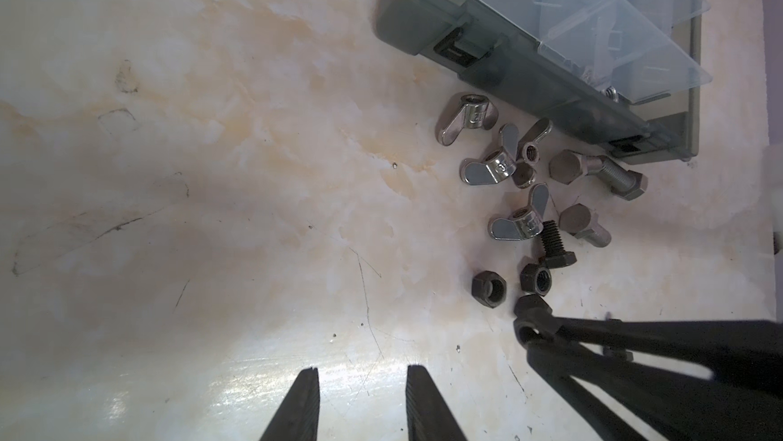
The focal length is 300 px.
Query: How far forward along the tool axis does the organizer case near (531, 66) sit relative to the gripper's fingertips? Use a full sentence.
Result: To be level with the organizer case near (531, 66), the gripper must still advance 13.9 cm.
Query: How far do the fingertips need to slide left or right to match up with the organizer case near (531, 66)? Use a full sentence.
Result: Measured left/right from the fingertips, the organizer case near (531, 66) sits 10.6 cm right.
